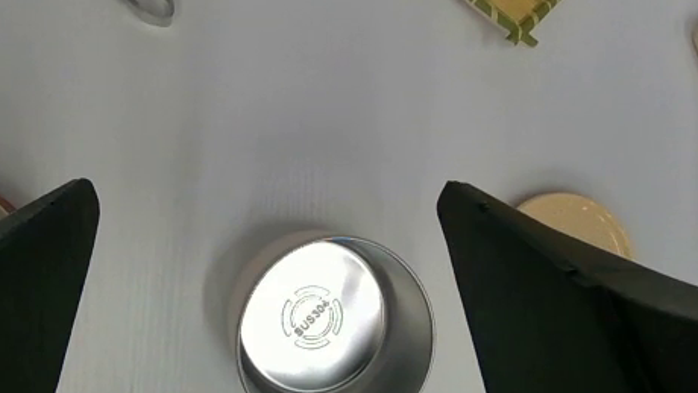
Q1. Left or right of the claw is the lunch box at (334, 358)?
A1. Right

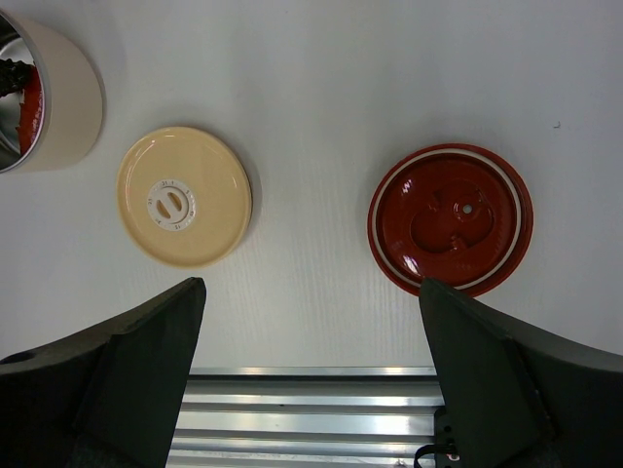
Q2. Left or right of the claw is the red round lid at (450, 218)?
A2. Right

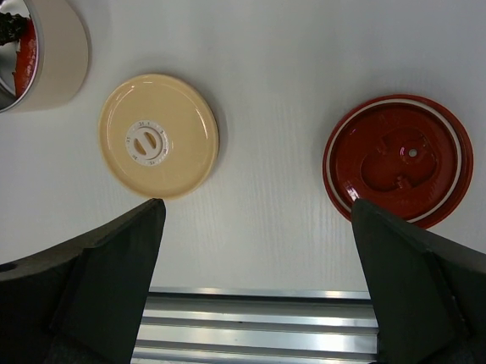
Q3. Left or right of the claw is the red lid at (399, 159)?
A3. Right

